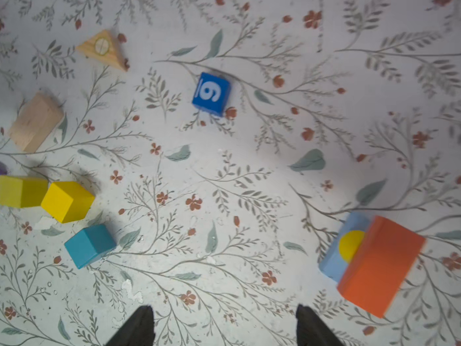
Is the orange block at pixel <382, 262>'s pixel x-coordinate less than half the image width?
no

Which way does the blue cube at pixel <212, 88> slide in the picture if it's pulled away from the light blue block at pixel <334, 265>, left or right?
left

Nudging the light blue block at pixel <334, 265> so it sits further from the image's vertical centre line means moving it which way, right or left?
right

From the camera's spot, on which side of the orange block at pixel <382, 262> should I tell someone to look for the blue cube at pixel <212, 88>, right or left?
left

